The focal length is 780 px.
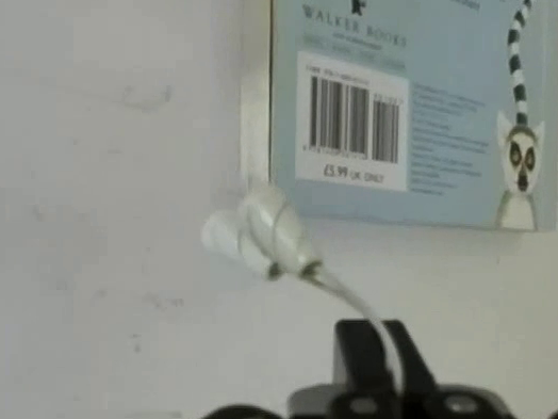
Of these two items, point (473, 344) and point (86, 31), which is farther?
point (473, 344)

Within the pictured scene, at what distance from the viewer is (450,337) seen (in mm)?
294

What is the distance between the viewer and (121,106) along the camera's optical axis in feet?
0.655

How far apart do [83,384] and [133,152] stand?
0.197 feet

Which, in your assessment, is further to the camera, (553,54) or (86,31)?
(553,54)

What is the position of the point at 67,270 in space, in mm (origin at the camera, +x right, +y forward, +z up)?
(-52, 187, -15)

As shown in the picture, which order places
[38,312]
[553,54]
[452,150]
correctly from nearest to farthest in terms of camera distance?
[38,312] < [452,150] < [553,54]

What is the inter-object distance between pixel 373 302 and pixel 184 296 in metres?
0.079

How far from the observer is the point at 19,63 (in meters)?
0.181

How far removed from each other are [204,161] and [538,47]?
0.539 feet

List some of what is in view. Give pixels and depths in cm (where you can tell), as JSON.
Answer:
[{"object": "blue book", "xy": [465, 61], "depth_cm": 28.1}, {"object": "thin white cord", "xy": [357, 302]}]

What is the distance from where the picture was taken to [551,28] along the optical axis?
32.4cm

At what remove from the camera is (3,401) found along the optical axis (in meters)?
0.174

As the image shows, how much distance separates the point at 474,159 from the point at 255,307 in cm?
10.5

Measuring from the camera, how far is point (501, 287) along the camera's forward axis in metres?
0.319

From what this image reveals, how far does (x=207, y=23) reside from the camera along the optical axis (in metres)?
0.219

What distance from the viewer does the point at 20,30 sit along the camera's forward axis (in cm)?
18.2

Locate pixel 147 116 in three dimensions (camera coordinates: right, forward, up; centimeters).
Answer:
(-3.5, 20.5, 2.4)
